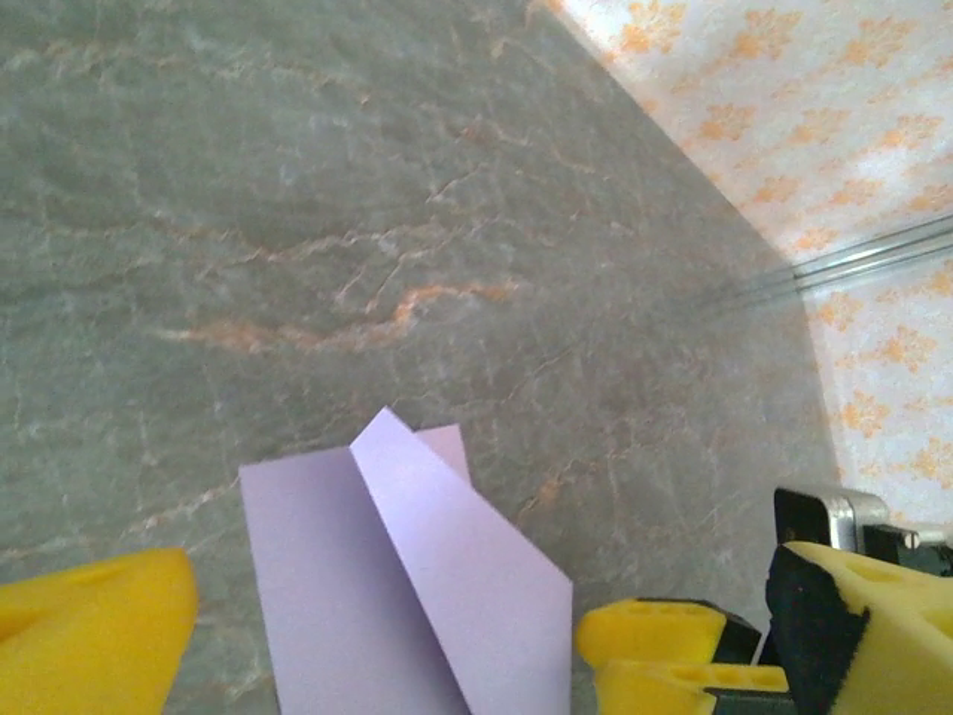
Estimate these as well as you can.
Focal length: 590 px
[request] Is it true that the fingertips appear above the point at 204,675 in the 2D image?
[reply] yes
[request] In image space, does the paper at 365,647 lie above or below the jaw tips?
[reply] below
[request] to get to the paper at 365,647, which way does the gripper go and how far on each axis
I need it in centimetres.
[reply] 3.7 to the left, 10.0 down, 6.4 forward
